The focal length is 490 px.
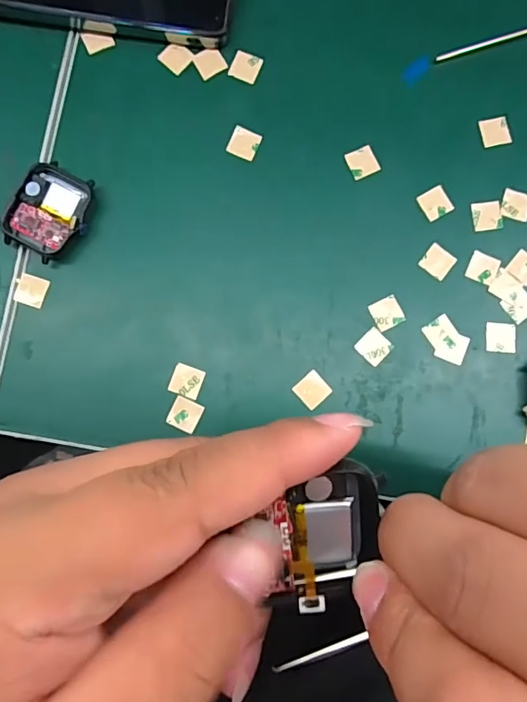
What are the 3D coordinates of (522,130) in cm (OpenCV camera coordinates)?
(14.2, -12.1, 27.0)

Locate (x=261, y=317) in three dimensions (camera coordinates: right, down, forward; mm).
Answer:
(-1, -18, 256)

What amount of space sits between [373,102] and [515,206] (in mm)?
96

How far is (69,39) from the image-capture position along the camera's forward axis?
27.0cm

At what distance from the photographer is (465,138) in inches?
10.61

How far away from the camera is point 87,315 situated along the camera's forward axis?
10.04 inches

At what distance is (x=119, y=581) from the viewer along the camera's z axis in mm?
94

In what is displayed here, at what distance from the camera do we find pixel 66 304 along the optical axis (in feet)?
0.840

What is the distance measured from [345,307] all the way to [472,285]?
0.069m

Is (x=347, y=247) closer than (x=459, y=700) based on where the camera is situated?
No

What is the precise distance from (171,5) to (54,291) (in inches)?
11.37

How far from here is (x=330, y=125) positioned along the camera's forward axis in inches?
10.58

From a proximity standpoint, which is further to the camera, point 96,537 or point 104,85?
point 104,85

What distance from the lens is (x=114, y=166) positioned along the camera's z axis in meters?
0.262

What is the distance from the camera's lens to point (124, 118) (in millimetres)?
266

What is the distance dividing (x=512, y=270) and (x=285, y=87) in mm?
158

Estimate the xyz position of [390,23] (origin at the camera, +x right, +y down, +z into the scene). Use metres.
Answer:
(0.071, -0.183, 0.274)

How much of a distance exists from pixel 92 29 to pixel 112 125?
5.7 centimetres

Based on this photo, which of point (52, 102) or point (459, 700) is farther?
point (52, 102)

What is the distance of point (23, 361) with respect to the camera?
0.252 meters

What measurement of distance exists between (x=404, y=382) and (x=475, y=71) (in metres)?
0.177
